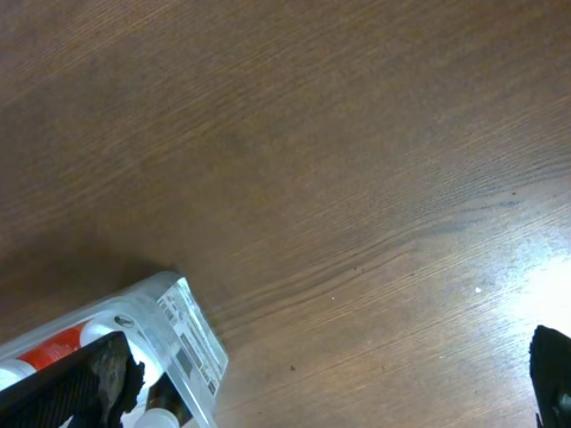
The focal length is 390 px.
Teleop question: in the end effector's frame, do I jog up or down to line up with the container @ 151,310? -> Down.
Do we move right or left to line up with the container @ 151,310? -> Left.
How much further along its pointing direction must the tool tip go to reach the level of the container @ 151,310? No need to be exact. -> 149 mm.
